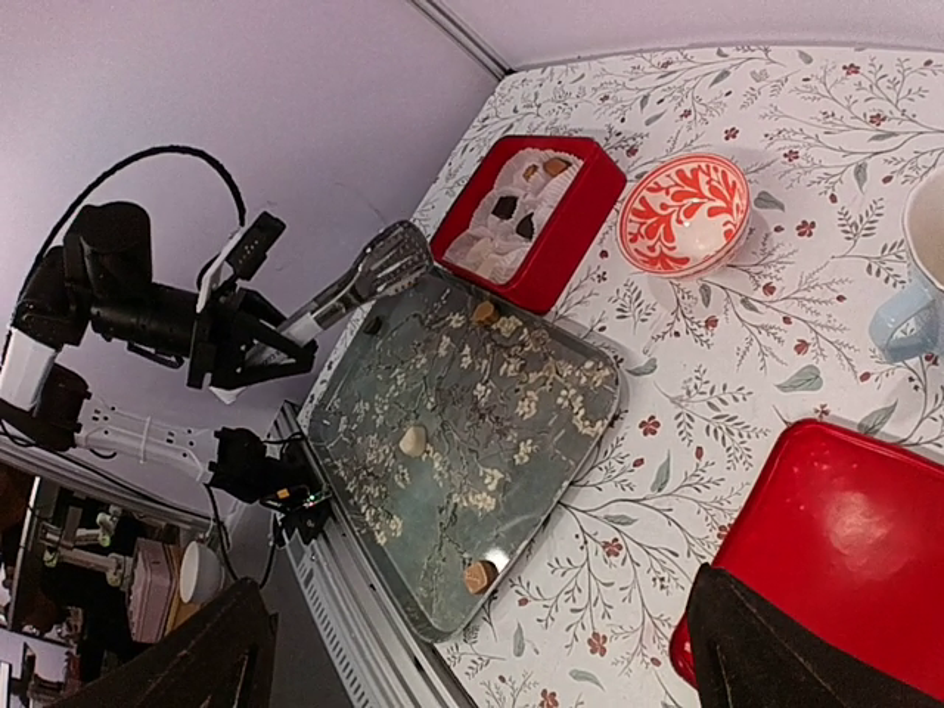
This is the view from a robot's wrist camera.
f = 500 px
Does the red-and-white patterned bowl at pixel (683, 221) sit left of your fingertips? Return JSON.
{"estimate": false}
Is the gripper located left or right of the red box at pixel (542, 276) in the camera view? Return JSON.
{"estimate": "left"}
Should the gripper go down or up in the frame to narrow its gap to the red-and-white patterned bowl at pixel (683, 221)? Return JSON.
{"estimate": "up"}
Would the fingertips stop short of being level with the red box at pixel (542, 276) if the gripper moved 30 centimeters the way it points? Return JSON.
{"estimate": true}
